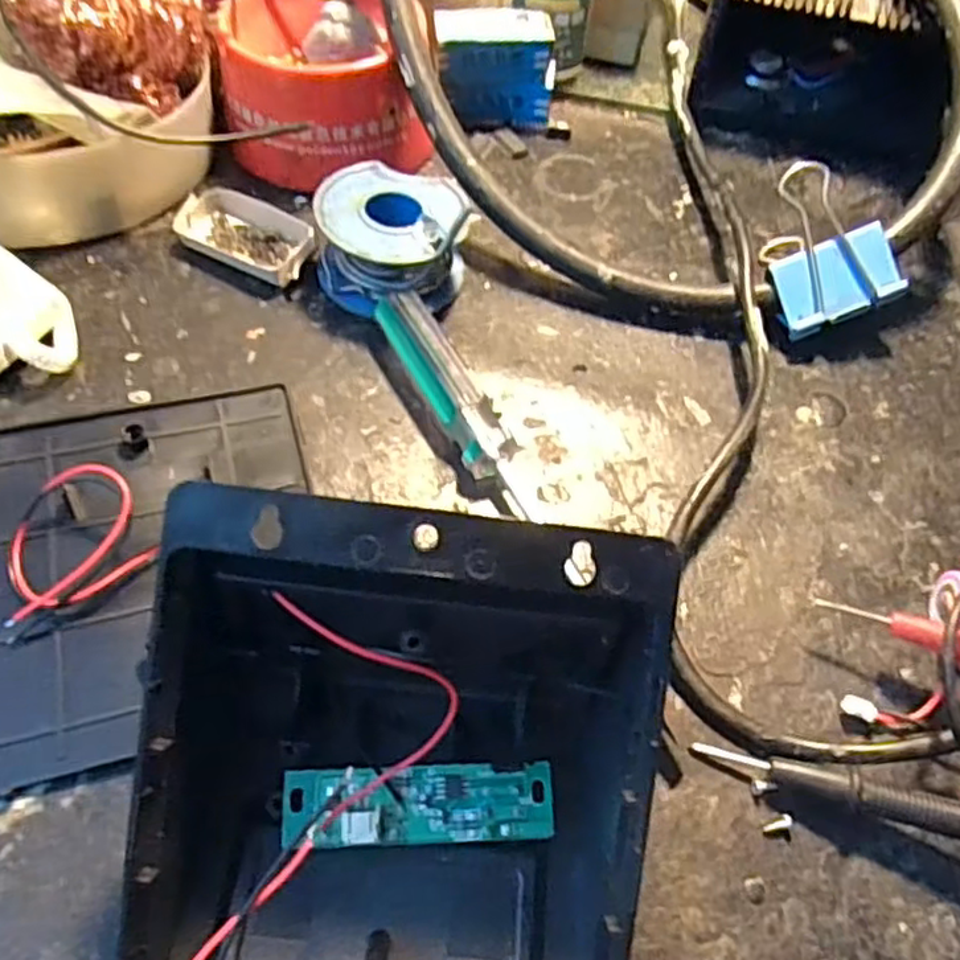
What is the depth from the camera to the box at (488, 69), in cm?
34.7
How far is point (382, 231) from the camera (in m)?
0.269
